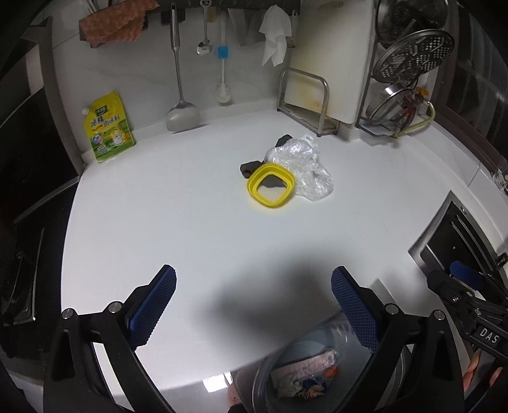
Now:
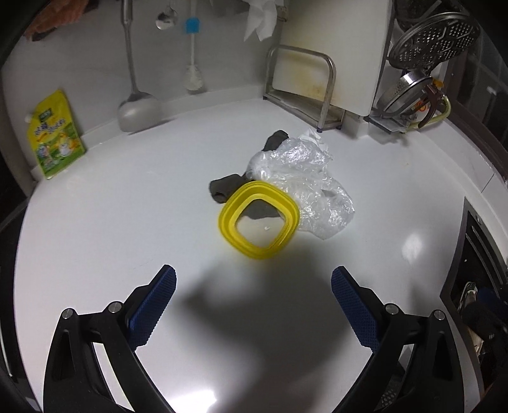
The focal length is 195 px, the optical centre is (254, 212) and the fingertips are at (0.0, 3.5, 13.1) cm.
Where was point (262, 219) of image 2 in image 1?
[273, 187]
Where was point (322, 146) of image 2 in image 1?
[313, 144]
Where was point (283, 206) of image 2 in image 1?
[286, 179]
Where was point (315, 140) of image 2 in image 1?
[309, 140]
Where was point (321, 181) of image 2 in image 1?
[311, 165]
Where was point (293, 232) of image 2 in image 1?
[292, 194]
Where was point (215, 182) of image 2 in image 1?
[244, 165]
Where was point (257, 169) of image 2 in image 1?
[271, 157]
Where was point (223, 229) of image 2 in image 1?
[249, 190]
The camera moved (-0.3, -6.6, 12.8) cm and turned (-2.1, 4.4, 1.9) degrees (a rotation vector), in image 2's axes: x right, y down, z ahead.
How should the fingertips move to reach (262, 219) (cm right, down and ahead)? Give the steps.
Match in image 1: (273, 187)
Lens distortion: small
With the camera's turn undone = (273, 187) rotated by (2.1, -4.4, -1.9) degrees = (257, 179)
Parallax in y = 179 − 219 = -40 px
Pixels from centre = 179 − 212 = -33 px
Depth = (focal length × move down − pixels from centre × move ahead) ÷ parallax = (195 × (-6.6) − (-33) × 12.8) ÷ (-40) = (-1287 − (-422.4)) ÷ (-40) = -864.6 ÷ (-40) = 21.6 cm
Right of the camera = (x − centre x) × depth ÷ focal length = (262 − 254) × 21.6 ÷ 195 = 0.9 cm
Down from the camera = (y − centre y) × depth ÷ focal length = (219 − 212) × 21.6 ÷ 195 = 0.8 cm
From the fingertips = (right, down, depth) − fingertips = (0.9, 0.8, 21.6) − (0.0, 3.5, 13.1) = (0.9, -2.7, 8.5) cm
Would the fingertips close on that exact spot? no
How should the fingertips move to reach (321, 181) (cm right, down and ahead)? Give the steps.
Match in image 1: (311, 165)
Lens distortion: small
With the camera's turn undone = (311, 165) rotated by (2.1, -4.4, -1.9) degrees = (294, 157)
Parallax in x = 294 − 321 = -27 px
Pixels from centre = 294 − 254 = 40 px
Depth = (focal length × move right − pixels from centre × move ahead) ÷ parallax = (195 × (-0.3) − 40 × 12.8) ÷ (-27) = (-58.5 − 512) ÷ (-27) = -570.5 ÷ (-27) = 21.1 cm
Right of the camera ≈ 7.7 cm
Down from the camera ≈ -3.6 cm
From the fingertips = (right, down, depth) − fingertips = (7.7, -3.6, 21.1) − (0.0, 3.5, 13.1) = (7.7, -7.1, 8.0) cm
Would the fingertips close on that exact spot? no
